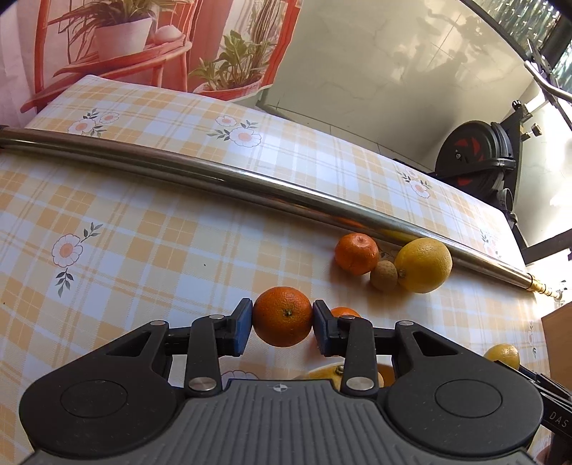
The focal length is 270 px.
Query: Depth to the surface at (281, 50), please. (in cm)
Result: It's about 86.9 centimeters away.
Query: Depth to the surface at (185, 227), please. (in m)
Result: I'd say 0.218 meters.
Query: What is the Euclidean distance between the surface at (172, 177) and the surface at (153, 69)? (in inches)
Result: 19.9 inches
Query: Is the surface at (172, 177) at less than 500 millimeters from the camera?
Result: yep
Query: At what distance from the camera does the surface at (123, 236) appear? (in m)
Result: That's 0.195 meters.
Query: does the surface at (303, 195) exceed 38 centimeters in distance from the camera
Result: nope
